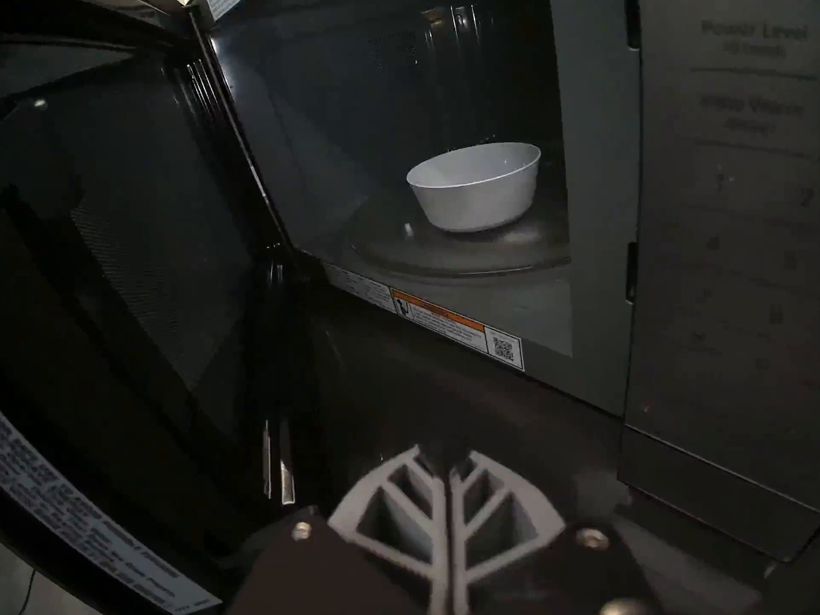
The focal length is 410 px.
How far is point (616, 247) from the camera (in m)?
0.172
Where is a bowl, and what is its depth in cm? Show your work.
Pixel: (474, 186)
Edge pixels: (418, 200), (537, 175)
Size in the image = √((537 − 418)² + (200 − 175)²) = 122 px
True size ≈ 10.0 cm
Distance = focal length × true size ÷ size in the image = 410 × 10.0 ÷ 122 = 33.6 cm
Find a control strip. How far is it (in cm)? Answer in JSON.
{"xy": [790, 188], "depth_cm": 8.5}
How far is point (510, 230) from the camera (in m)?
0.349
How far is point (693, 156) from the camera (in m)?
0.098
